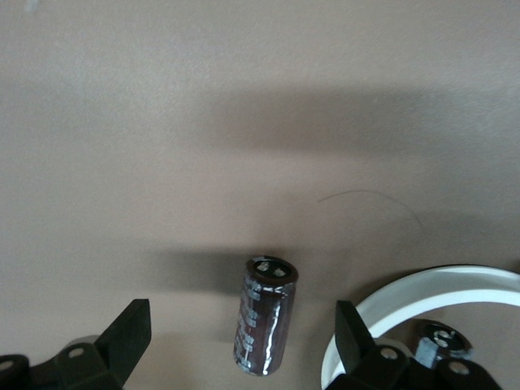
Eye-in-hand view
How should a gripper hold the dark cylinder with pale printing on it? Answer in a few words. Gently, around its sides
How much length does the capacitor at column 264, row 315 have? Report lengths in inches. 3 inches.
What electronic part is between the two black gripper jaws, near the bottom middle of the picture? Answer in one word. Capacitor
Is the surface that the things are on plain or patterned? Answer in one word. Plain
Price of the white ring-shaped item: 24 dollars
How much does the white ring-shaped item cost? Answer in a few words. 24 dollars
